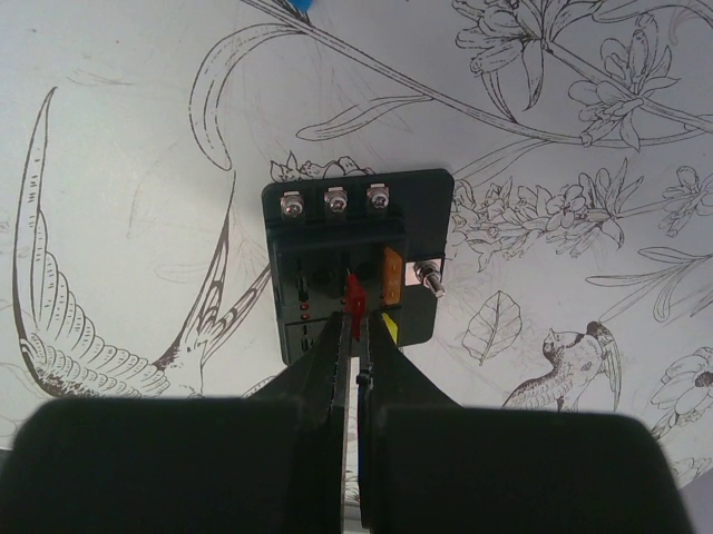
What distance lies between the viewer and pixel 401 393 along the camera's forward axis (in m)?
0.08

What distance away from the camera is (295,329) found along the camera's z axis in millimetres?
163

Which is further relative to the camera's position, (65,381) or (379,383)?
(65,381)

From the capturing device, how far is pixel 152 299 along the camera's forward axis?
0.17 meters

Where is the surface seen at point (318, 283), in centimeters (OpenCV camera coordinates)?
(-1.5, 0.5, 15.5)

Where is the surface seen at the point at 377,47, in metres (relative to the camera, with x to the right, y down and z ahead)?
(0.005, -0.069, 0.134)

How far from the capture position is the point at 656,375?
29.3 centimetres

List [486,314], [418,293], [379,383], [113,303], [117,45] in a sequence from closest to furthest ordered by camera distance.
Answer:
[379,383]
[117,45]
[113,303]
[418,293]
[486,314]

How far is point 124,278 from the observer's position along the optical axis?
0.516 ft

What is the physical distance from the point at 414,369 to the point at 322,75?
9.5 centimetres

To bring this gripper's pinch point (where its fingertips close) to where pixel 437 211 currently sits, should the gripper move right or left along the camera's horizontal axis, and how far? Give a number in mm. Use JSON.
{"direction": "right", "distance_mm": 35}

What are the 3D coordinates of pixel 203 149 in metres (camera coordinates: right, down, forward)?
(-0.050, -0.038, 0.139)

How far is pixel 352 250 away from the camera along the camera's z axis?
0.497ft

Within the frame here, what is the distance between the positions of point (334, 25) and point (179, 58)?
0.150 ft

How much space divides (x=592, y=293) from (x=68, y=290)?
23.7 cm

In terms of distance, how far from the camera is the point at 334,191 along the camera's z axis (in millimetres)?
152

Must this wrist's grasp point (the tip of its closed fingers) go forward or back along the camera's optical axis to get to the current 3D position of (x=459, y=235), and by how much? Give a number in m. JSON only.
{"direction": "forward", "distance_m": 0.035}

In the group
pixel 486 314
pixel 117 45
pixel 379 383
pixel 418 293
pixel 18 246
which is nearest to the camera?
pixel 379 383

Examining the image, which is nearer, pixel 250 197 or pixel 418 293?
pixel 250 197

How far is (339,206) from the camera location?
152mm

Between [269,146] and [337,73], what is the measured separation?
1.24 inches

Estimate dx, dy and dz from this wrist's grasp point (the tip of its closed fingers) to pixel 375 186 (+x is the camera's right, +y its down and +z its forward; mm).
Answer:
(11, -48, 7)

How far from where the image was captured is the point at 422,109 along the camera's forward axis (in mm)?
149

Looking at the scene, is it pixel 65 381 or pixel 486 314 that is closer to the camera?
pixel 65 381

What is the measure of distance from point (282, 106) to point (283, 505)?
12.7 centimetres

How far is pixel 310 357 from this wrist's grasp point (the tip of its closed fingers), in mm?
49

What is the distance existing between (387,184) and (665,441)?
14.18 inches
